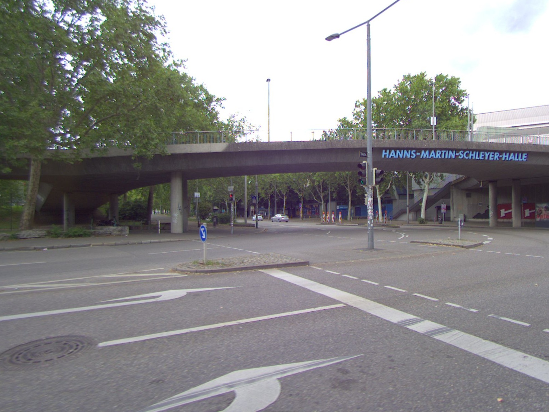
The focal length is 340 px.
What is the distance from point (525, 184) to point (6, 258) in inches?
2080

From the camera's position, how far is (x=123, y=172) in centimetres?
2500

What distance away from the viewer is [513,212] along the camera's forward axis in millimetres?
36707

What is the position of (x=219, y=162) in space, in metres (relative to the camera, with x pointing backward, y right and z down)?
(-23.68, -3.78, -2.89)

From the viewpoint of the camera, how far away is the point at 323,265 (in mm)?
8678

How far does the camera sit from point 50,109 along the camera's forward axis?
15.4 m

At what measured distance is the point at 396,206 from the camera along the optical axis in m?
68.4

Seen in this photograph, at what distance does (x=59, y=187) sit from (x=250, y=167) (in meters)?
17.6

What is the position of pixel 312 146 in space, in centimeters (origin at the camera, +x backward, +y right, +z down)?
(-2365, 266, -403)

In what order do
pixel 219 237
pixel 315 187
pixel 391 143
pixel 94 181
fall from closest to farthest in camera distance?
pixel 219 237
pixel 391 143
pixel 94 181
pixel 315 187

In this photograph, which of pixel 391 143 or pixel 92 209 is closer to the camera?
pixel 391 143

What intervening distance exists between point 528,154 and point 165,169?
94.6 feet

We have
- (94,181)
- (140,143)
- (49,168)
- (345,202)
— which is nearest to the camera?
(140,143)

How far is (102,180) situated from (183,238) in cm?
1371

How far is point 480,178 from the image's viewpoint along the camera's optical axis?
39.7 m

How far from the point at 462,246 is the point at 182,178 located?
842 inches

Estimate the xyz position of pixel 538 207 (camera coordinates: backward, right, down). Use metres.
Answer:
(-34.84, 28.03, 0.20)

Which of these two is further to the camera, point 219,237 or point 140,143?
point 219,237

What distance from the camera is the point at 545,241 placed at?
1536 cm

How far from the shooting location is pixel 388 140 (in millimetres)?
24617

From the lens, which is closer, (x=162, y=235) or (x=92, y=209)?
(x=162, y=235)

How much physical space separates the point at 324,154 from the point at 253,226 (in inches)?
388

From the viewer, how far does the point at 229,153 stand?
23.3m
